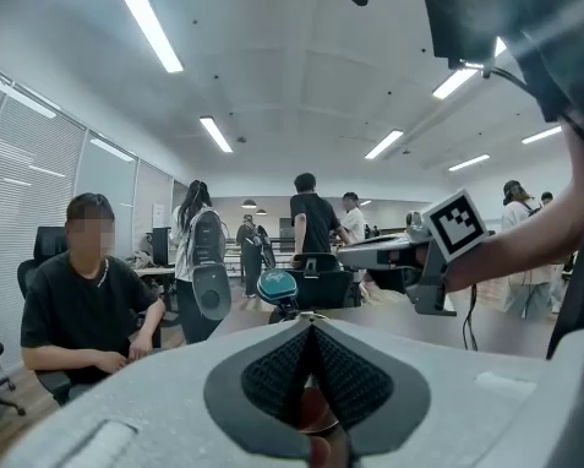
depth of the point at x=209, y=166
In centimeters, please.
501 centimeters
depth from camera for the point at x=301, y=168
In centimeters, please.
513 centimeters
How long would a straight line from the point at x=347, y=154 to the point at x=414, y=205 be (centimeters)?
290 centimeters
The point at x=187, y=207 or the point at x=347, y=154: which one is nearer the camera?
the point at x=187, y=207
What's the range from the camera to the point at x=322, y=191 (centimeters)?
517 centimeters
